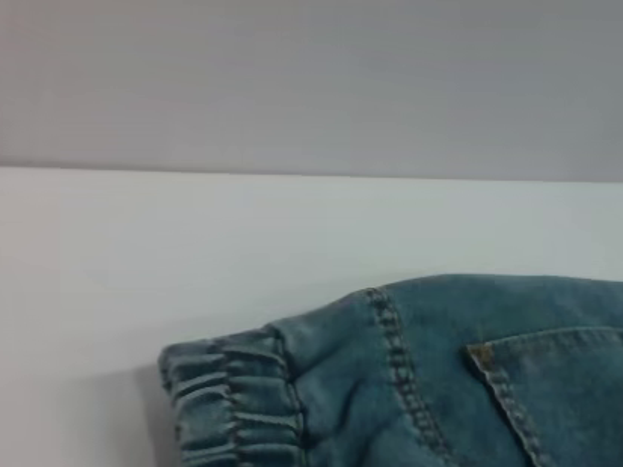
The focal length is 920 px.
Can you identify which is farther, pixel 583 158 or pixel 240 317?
pixel 583 158

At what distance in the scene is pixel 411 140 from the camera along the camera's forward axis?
43.3 cm

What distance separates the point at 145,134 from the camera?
384 mm

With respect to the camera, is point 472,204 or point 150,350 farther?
point 472,204

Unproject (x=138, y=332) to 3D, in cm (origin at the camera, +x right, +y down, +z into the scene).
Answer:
(-6.0, 3.5, 32.1)

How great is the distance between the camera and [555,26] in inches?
15.59

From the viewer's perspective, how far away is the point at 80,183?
0.360m

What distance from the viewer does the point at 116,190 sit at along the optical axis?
364 mm

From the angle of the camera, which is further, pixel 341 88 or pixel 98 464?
pixel 341 88

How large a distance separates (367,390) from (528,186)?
0.200 m

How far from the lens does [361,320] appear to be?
344mm

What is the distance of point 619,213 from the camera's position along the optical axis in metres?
0.500

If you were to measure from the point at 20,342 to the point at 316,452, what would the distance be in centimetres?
10.3

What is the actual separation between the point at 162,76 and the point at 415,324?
0.451 ft

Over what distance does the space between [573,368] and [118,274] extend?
18.3 centimetres

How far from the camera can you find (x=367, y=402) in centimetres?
32.0

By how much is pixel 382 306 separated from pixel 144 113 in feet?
0.405

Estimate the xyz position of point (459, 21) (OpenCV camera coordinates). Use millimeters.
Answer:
(60, -86, 379)

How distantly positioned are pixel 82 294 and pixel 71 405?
46 mm

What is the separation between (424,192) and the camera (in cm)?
43.9

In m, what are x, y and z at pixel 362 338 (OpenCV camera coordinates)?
(0.019, 0.039, 0.339)
